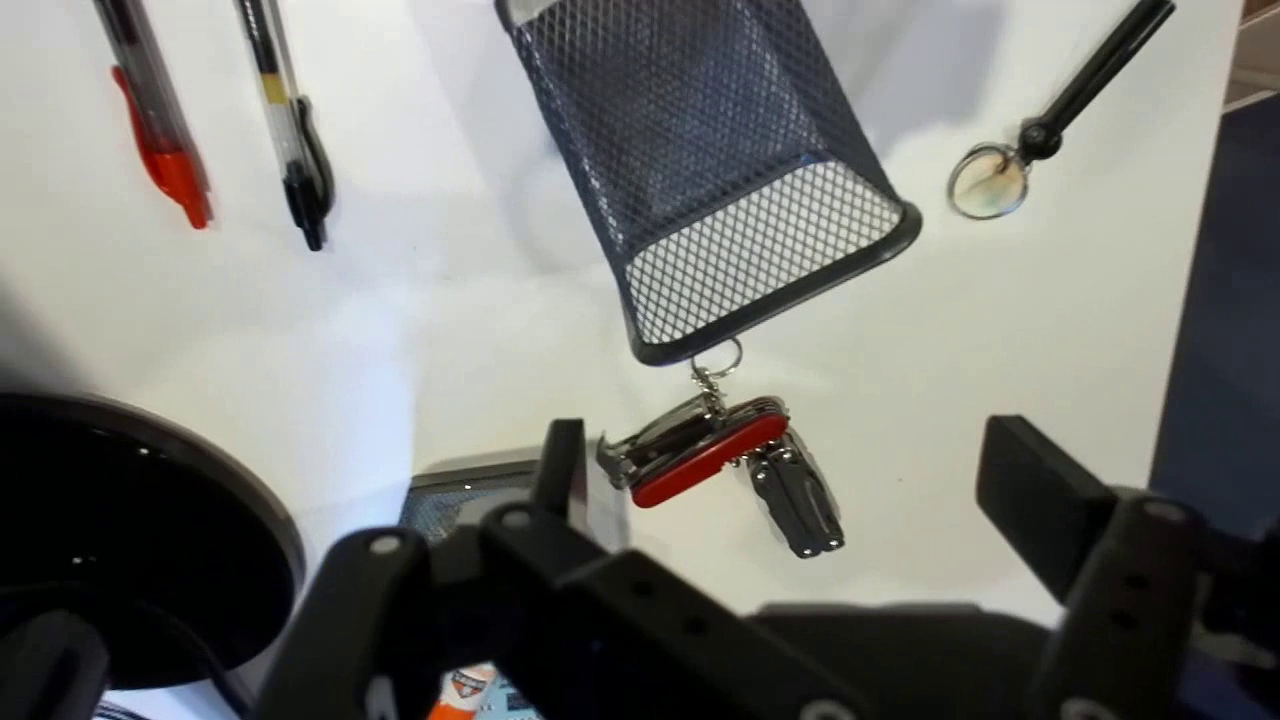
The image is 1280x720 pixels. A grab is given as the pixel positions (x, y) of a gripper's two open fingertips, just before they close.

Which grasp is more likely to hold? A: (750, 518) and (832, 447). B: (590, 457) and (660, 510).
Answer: A

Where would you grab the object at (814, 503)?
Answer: [[727, 500], [807, 380]]

